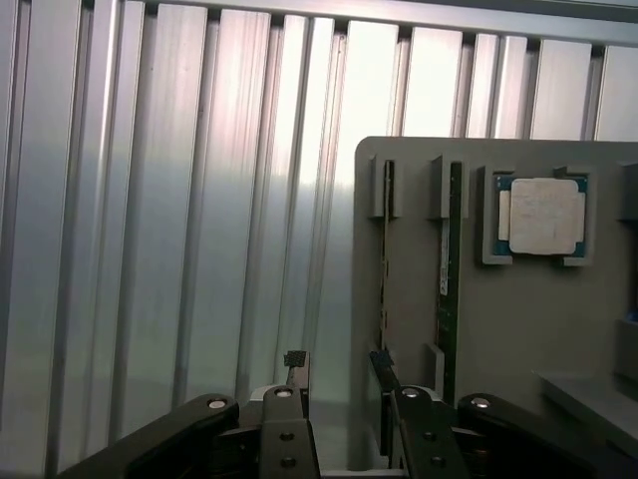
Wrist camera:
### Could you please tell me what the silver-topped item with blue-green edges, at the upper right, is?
A computer processor (CPU)

### How far is the spot at 152,69 from me, looking through this camera (millimeters)?
246

### So how far away from us is the ram at 385,261 in this picture (millimeters)?
226

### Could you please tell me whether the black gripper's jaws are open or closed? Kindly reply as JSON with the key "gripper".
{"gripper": "open"}

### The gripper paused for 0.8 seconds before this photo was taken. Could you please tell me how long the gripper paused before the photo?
0.8 seconds

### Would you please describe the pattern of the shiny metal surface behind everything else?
Long parallel ribs

